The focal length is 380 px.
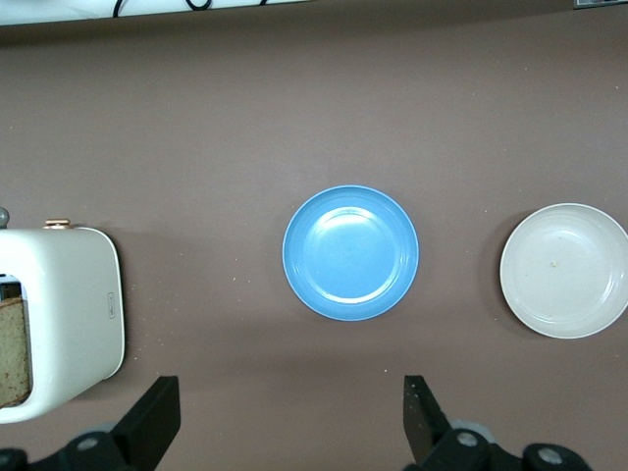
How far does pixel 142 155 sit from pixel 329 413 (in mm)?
490

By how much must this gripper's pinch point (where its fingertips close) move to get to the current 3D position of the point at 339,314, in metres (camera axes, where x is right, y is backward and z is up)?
(0.043, -0.399, -0.048)

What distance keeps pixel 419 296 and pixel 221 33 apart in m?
0.504

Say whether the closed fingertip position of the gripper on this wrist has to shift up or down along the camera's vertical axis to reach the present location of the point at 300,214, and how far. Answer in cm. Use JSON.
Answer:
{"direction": "up", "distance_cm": 9.9}

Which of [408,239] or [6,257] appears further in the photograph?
[408,239]

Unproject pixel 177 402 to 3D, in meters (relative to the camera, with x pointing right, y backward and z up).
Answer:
(-0.055, -0.149, -0.064)

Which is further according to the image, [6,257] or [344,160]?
[344,160]

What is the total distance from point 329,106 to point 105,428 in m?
0.608

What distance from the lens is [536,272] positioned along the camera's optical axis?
0.564m

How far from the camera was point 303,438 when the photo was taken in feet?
1.914

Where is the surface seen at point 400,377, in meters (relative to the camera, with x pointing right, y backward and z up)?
(0.128, -0.579, -0.210)

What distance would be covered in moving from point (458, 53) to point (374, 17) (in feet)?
0.459

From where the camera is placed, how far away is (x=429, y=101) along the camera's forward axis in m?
0.575

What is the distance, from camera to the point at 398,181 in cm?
57.7

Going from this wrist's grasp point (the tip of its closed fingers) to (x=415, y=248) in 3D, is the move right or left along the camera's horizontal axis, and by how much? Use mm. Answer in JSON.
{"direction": "right", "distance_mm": 154}

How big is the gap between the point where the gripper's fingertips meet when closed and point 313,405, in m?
0.461

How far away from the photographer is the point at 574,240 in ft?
1.845

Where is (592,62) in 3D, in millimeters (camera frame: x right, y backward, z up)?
(415, -569, 268)

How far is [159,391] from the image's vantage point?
0.443 ft

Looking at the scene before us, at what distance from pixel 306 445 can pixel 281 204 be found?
1.227 ft

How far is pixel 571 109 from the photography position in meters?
0.571

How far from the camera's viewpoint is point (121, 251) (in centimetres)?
58.5

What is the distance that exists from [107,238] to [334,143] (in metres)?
0.369

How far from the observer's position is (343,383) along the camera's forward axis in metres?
0.581
